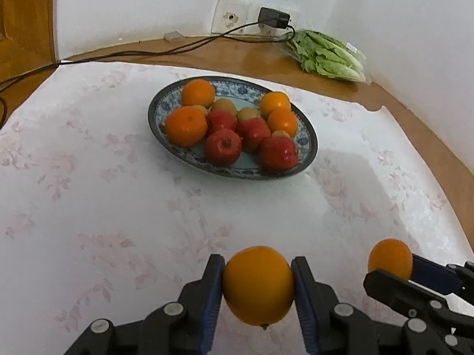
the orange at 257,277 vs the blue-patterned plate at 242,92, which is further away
The blue-patterned plate
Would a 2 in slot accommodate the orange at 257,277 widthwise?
Yes
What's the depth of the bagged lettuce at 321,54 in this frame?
18.0 in
